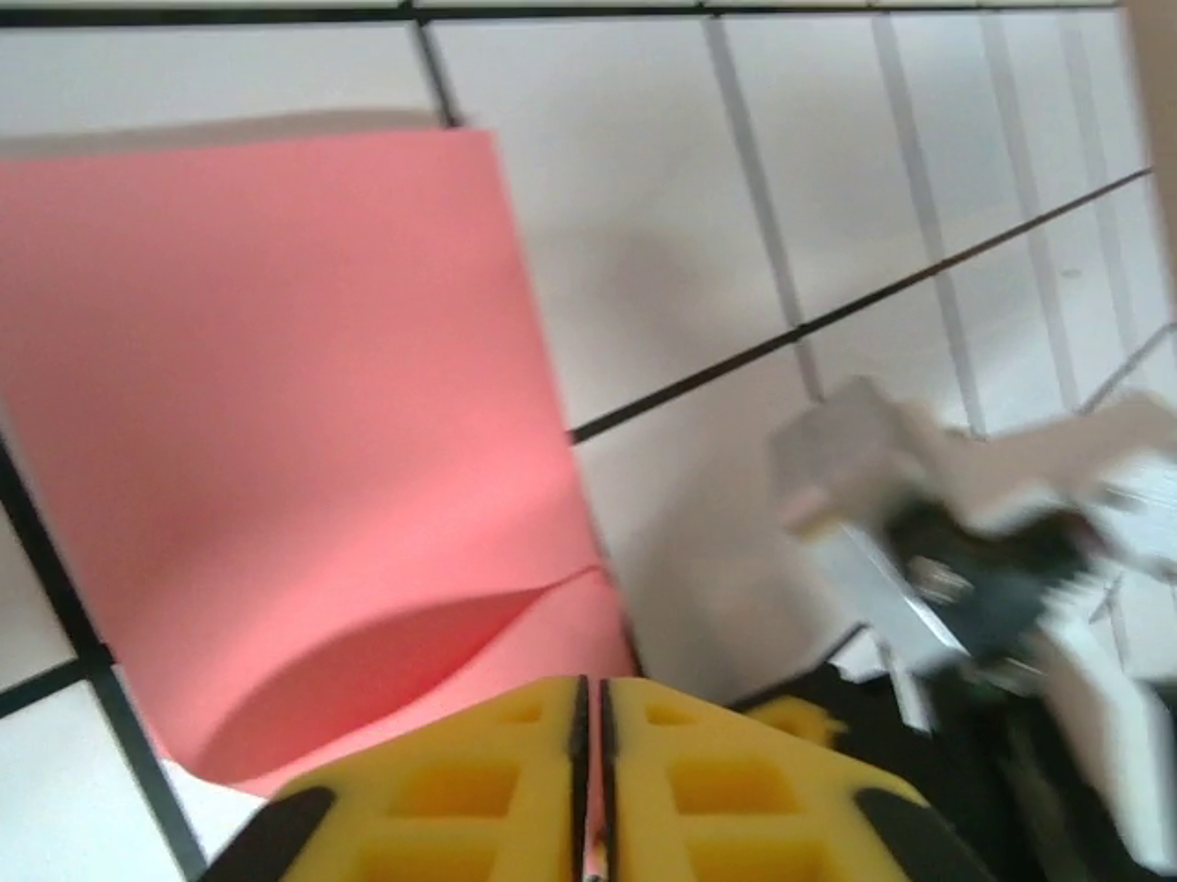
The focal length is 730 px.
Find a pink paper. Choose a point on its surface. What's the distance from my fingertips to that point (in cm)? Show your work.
Where the fingertips would meet: at (596, 710), depth ≈ 9.4 cm
Pink paper: at (280, 395), depth ≈ 13.6 cm
Ahead = object depth - fingertip depth = 13.6 - 9.4 = 4.2 cm
Right of the fingertips ≈ -5.9 cm
Down from the fingertips ≈ -4.3 cm
Distance = √(ahead² + right² + down²) = √(4.2² + (-5.9)² + (-4.3)²) = 8.4 cm
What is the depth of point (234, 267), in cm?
13.2
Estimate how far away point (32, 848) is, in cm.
11.1
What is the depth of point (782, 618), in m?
0.22
